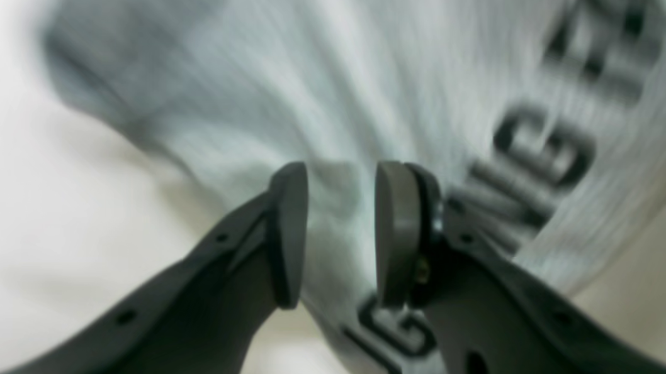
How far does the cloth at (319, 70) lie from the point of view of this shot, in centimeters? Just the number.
17.4
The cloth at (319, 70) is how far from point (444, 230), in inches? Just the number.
4.6
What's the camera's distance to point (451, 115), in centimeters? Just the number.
16.8
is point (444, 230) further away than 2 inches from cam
yep
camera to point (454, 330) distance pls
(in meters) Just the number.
0.080
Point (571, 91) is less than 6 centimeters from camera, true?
nope
